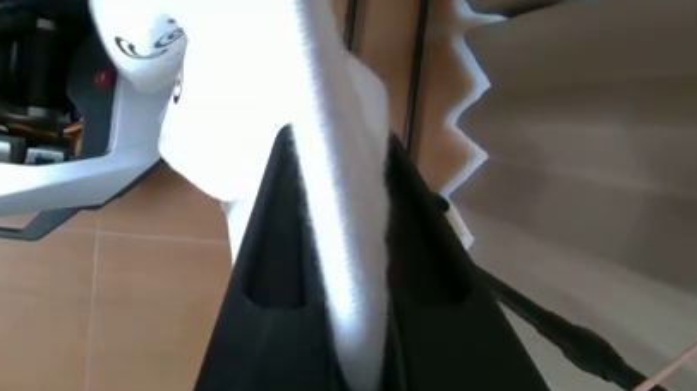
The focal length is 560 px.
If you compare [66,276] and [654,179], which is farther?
[66,276]

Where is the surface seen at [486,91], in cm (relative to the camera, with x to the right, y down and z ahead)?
(29.4, -22.7, 121.9)

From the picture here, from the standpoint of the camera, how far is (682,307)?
686 millimetres

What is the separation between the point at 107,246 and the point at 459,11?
36.36 inches

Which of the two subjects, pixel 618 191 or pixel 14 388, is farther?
pixel 14 388

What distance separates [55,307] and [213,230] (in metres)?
0.383

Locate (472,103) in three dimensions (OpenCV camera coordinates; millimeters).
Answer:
(273, -208, 1257)

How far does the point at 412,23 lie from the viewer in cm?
119.6

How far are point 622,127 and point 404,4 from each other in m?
0.554

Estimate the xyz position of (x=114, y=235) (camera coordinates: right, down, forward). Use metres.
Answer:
(-0.511, 0.087, 1.161)

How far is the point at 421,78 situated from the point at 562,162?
15.48 inches

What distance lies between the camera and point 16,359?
3.814ft

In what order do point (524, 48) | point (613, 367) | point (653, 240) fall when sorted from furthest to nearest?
1. point (524, 48)
2. point (653, 240)
3. point (613, 367)

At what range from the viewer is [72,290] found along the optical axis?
3.821 feet

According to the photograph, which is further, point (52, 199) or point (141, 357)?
point (141, 357)

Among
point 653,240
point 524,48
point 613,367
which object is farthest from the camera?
point 524,48

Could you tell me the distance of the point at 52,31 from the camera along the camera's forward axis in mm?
834

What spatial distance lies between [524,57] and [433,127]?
267 mm

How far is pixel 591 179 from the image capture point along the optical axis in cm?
87.6

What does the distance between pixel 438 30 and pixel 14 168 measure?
0.889 m

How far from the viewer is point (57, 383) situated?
1.203 meters

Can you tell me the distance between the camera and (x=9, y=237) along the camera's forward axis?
3.065 feet

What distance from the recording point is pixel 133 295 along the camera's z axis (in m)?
1.202
